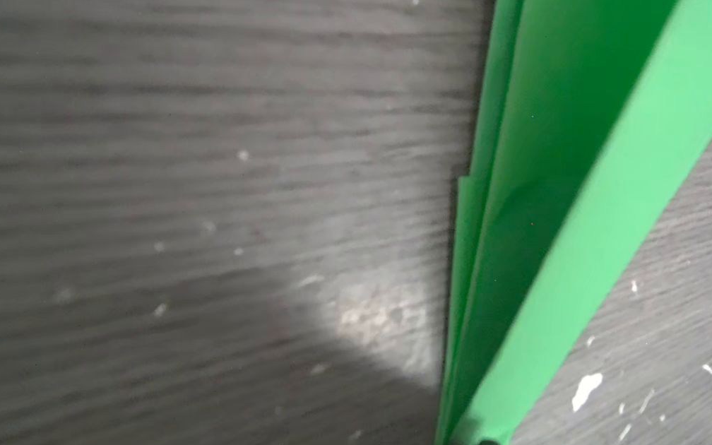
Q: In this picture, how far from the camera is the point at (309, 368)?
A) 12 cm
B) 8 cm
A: B)
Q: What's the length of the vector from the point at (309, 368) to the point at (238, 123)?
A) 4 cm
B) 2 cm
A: A)
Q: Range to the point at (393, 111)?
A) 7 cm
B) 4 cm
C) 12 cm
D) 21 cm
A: A)
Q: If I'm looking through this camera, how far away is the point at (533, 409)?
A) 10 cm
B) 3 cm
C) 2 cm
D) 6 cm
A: A)
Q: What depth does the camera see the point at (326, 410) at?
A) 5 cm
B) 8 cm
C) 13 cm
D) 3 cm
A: B)
